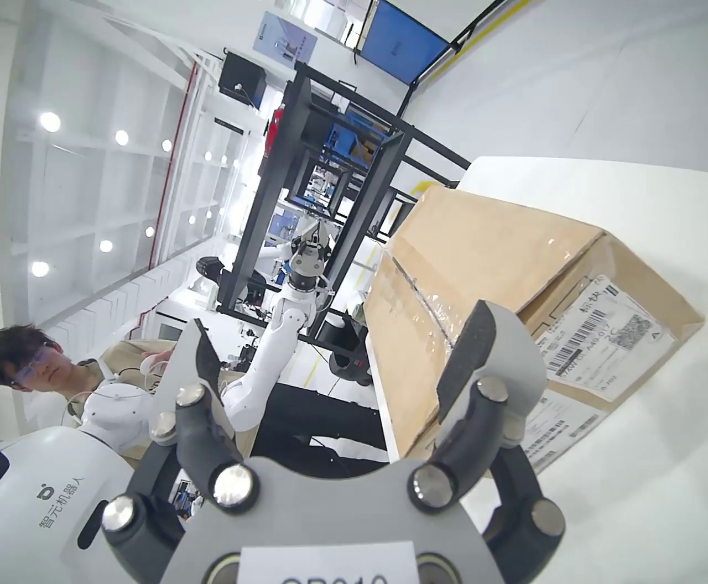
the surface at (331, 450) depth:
95.6cm
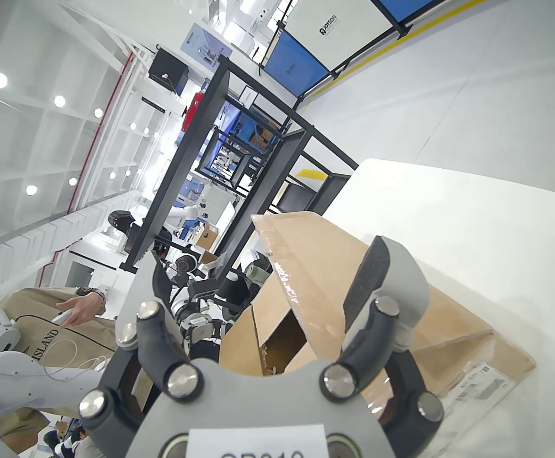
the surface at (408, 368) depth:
7.4cm
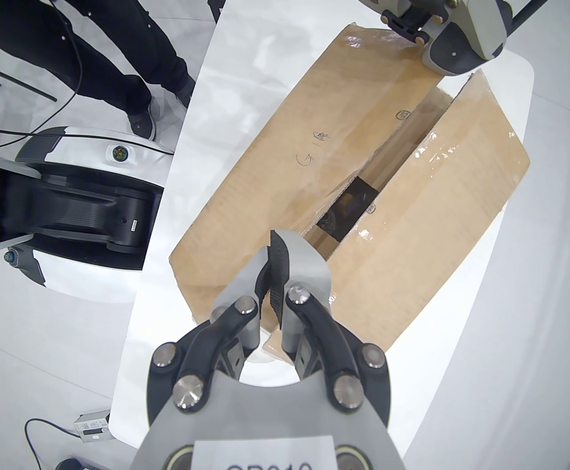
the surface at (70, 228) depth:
64.4cm
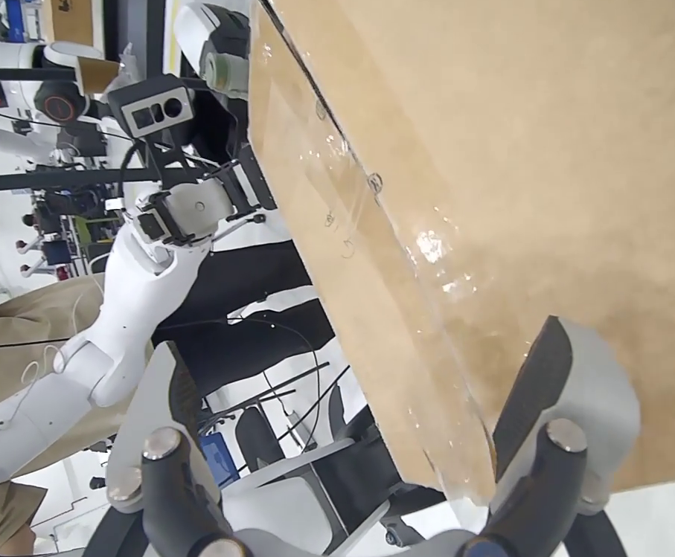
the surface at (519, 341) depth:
14.2cm
